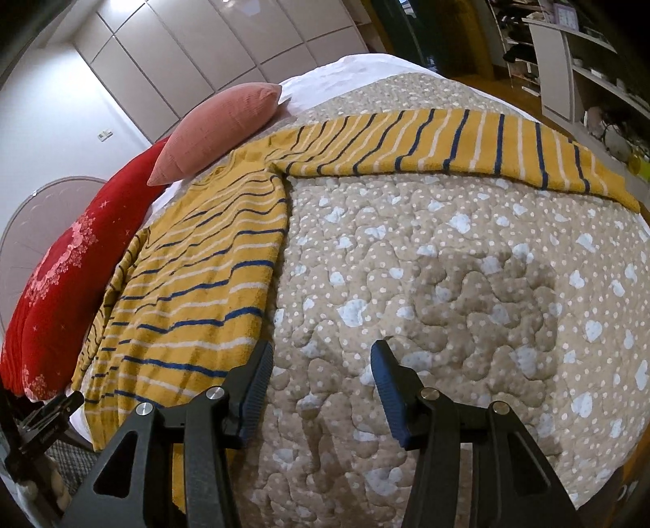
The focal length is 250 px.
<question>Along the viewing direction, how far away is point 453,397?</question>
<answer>9.6 centimetres</answer>
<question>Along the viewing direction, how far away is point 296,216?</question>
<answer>22.7 centimetres</answer>
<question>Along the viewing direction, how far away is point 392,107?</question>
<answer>28.6 centimetres</answer>
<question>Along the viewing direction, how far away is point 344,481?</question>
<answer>9.5 centimetres</answer>
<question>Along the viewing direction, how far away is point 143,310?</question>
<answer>24.9 centimetres</answer>
